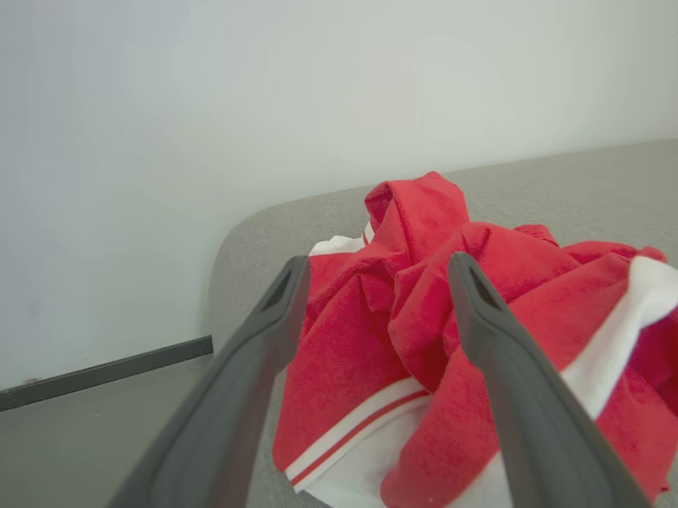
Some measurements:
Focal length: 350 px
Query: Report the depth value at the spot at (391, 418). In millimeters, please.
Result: Approximately 172 mm.
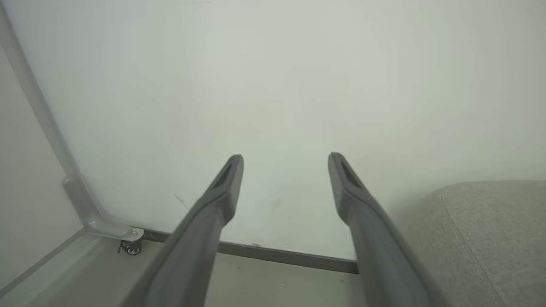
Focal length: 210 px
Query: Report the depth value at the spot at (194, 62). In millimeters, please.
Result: Approximately 384 mm.
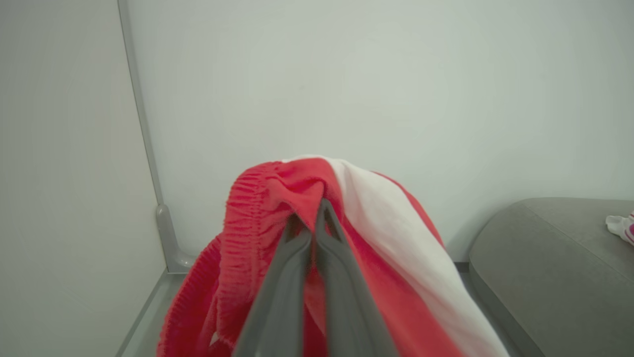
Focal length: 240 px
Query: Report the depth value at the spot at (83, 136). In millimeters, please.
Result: Approximately 342 mm.
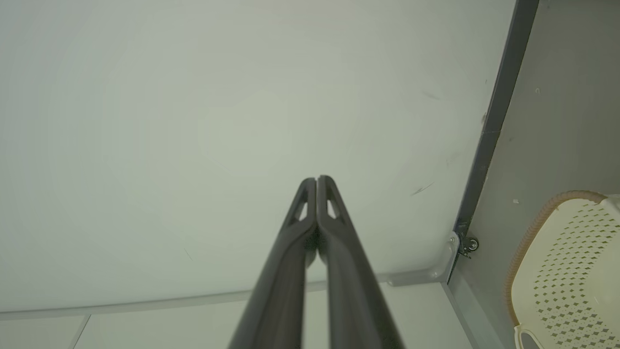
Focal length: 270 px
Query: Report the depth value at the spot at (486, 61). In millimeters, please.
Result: Approximately 542 mm.
